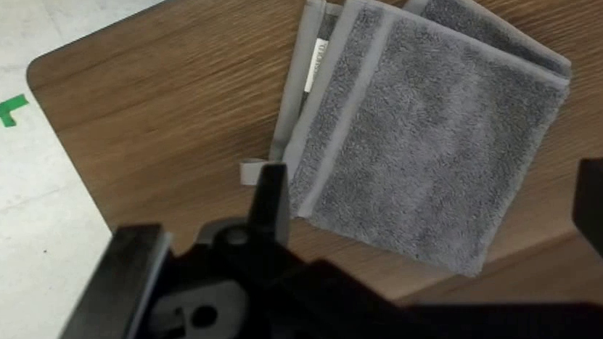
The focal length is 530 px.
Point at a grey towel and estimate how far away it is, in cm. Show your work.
Position in the image: (431, 128)
Opposite edges: (358, 241), (477, 3)
Apparent span = sqrt((477 - 358)**2 + (241 - 3)**2) = 266 px
Actual span ~ 18.5 cm
Depth = focal length * actual span / apparent span = 530 * 18.5 / 266 = 36.9 cm
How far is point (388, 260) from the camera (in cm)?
40.5
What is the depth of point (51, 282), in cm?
126.0
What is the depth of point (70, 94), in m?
0.40
